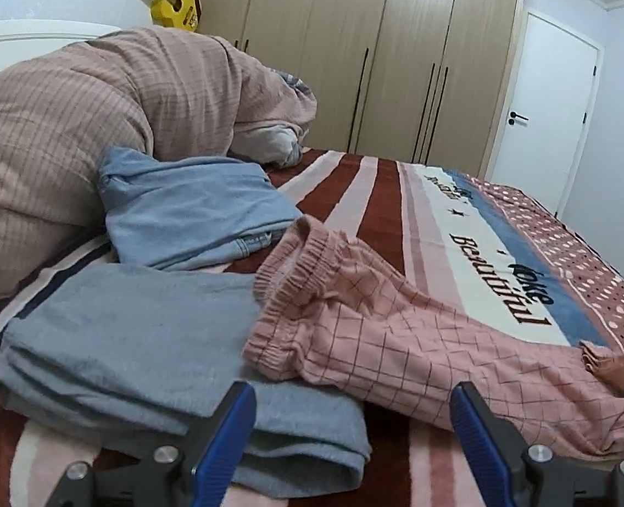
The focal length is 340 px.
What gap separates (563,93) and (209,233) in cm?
307.5

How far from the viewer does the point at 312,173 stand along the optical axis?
0.960m

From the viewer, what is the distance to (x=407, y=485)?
0.169 meters

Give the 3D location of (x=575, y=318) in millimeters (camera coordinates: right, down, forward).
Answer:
(373, 81, 365)

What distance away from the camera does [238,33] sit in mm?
1866

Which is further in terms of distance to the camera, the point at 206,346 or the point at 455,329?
the point at 455,329

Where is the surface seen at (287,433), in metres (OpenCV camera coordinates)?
(-0.016, 0.095, 0.162)

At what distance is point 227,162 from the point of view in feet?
1.830

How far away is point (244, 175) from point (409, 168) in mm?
852

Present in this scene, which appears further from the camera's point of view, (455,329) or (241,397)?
(455,329)

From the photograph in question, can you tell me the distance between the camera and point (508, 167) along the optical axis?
2439mm

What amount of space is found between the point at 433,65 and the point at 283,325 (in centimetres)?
213.0

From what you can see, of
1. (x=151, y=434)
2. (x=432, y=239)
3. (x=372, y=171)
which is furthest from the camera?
(x=372, y=171)

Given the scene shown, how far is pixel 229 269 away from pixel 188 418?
0.239 meters

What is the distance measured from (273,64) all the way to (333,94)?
443mm

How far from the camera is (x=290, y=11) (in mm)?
1763

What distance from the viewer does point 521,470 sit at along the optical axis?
0.184 ft

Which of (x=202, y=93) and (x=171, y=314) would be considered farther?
(x=202, y=93)

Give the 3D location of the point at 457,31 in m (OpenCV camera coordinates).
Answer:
(0.839, -1.442, 1.644)

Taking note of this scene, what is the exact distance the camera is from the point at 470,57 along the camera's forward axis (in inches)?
66.98

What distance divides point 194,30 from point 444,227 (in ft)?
7.279

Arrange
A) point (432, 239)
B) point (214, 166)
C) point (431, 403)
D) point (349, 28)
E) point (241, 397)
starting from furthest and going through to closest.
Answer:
point (349, 28), point (432, 239), point (214, 166), point (431, 403), point (241, 397)

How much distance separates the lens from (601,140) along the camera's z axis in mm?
1901
